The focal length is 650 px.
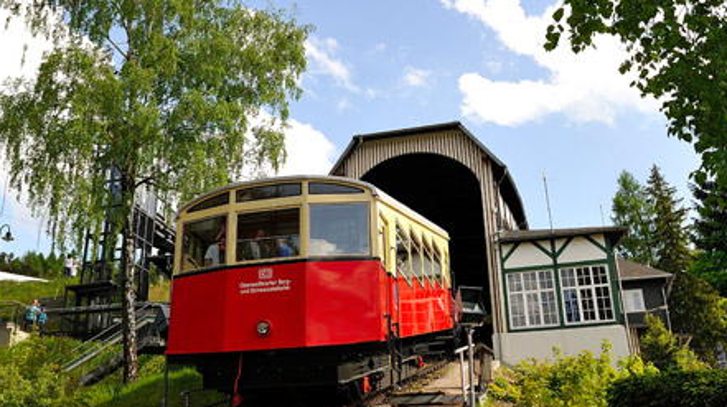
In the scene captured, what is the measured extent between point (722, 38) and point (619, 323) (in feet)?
52.2

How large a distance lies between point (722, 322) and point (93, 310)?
35.9 m

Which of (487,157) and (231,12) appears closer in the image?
(231,12)

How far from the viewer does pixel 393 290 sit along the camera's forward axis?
1034 cm

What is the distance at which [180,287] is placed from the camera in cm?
1005

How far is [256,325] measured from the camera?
9233 mm

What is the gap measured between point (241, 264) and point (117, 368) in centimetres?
834

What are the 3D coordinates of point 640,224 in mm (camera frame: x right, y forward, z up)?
(22690, 55238, -1661)

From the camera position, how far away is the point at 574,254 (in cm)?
2166

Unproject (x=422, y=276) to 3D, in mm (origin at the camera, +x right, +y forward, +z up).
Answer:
(1130, 12859, -1400)

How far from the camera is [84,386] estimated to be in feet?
50.0

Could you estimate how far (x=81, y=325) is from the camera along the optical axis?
68.5 feet

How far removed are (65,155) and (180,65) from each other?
347 cm

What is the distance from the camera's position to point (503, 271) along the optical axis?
21980 millimetres

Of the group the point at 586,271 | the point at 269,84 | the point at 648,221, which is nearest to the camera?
the point at 269,84

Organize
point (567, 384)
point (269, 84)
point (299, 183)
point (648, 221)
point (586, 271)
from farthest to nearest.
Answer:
point (648, 221) → point (586, 271) → point (269, 84) → point (299, 183) → point (567, 384)

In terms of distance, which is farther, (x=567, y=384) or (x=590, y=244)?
(x=590, y=244)

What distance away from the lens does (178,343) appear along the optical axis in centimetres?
978

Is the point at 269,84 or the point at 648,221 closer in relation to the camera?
the point at 269,84

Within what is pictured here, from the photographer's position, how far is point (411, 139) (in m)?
22.3

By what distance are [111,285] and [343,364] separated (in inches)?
477

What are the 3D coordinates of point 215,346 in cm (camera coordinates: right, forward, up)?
(-216, 935, -206)

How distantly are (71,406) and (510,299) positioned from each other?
571 inches
